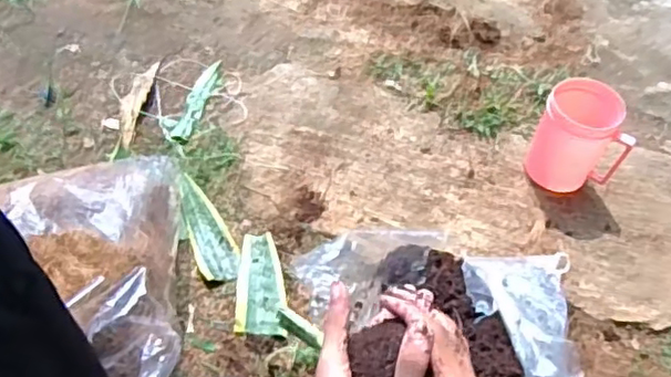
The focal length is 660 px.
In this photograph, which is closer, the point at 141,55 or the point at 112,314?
the point at 112,314

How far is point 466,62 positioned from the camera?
110.9 centimetres

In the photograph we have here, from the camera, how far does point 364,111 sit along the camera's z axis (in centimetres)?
101.6

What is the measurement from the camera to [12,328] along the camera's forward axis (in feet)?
1.130

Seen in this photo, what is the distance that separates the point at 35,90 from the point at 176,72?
0.211 m

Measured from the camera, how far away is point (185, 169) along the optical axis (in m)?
0.919

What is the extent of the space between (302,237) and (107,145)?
323mm

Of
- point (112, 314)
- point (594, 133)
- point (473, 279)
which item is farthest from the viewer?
point (594, 133)

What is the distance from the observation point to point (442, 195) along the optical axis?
931 millimetres

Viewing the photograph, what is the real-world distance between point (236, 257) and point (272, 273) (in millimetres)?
54

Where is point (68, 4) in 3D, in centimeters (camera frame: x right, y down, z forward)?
(-45.2, -31.0, 112.8)

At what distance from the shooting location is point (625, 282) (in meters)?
0.868

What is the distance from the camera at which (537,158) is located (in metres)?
0.938

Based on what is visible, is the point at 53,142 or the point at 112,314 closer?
the point at 112,314

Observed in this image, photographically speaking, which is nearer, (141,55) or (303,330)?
(303,330)

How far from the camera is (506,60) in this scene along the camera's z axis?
1138mm

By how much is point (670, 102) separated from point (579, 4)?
269 mm

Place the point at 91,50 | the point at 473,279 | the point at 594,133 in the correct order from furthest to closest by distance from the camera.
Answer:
the point at 91,50 > the point at 594,133 > the point at 473,279

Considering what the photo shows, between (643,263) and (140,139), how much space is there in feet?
2.354

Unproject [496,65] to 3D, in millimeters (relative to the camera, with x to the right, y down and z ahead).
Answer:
(270, -205, 1123)

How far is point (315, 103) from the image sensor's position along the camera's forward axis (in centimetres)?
101.1

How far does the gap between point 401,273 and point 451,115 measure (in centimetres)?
33.6

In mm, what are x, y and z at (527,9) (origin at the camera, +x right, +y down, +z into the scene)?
(357, -333, 1251)
